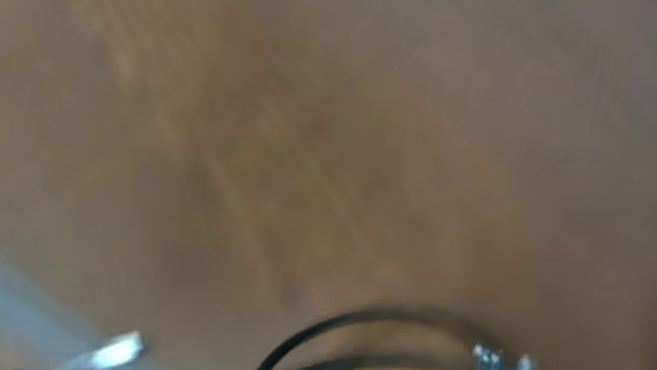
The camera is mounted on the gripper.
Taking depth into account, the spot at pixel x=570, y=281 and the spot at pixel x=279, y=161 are 15.5cm apart.
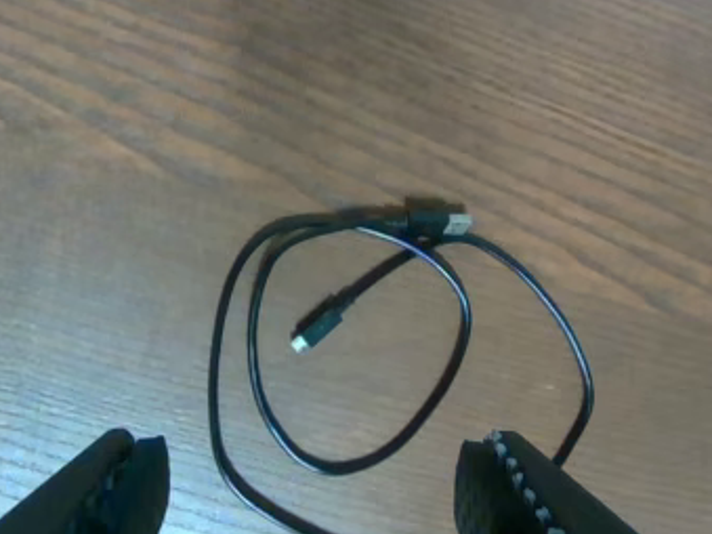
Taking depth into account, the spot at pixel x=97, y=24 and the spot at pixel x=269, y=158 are 10.2cm apart.
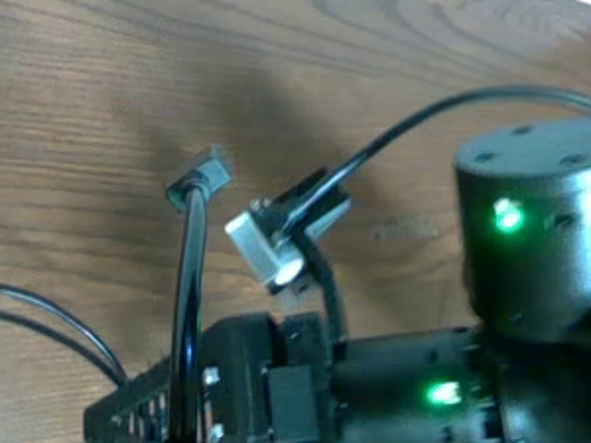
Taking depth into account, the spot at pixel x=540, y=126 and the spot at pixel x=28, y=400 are 29.4cm apart.
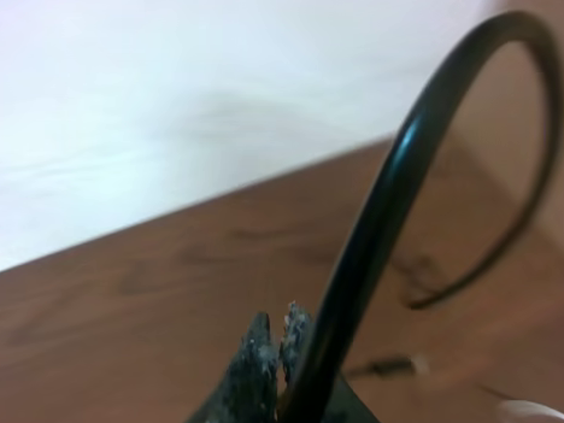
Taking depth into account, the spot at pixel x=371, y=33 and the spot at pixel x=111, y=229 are 42.9cm apart.
